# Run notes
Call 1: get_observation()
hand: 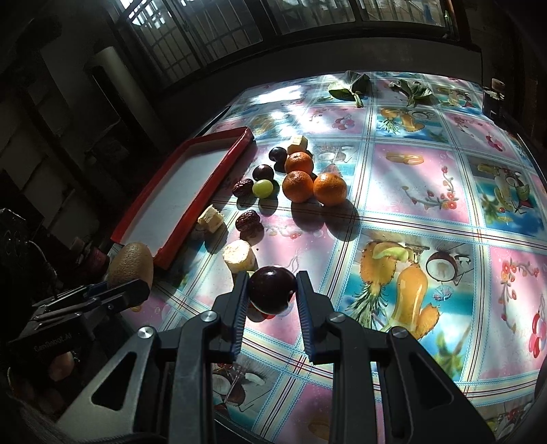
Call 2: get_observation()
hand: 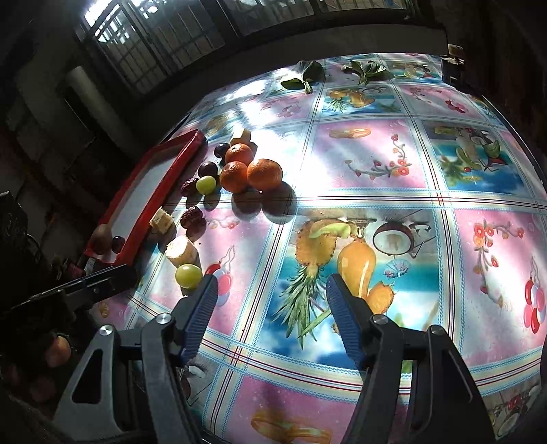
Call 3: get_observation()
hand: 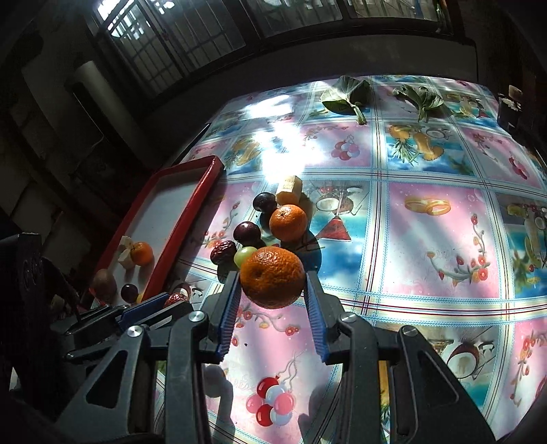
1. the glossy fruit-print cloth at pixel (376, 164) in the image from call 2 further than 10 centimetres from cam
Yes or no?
yes
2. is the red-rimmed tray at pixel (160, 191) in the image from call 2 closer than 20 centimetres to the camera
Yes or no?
no
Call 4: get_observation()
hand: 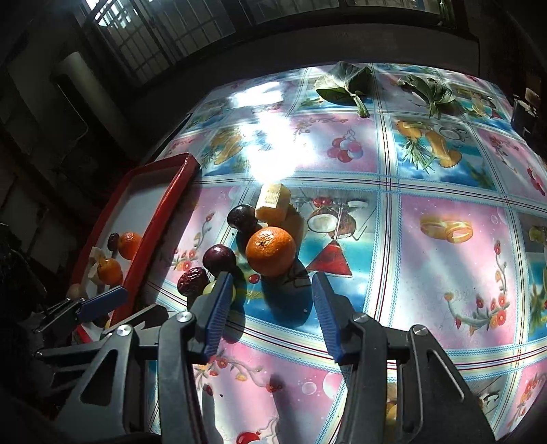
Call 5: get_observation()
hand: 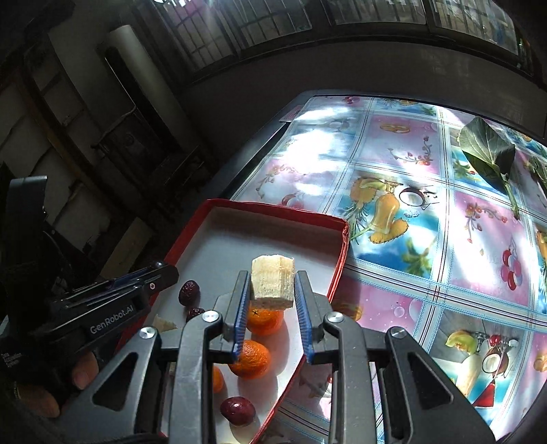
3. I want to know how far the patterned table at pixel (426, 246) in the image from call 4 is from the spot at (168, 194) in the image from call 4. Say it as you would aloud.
twenty-seven centimetres
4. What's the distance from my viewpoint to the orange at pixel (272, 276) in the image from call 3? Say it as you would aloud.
eleven centimetres
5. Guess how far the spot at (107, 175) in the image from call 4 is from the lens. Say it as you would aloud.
one hundred twenty-nine centimetres
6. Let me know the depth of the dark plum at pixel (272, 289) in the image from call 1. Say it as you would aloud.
ten centimetres
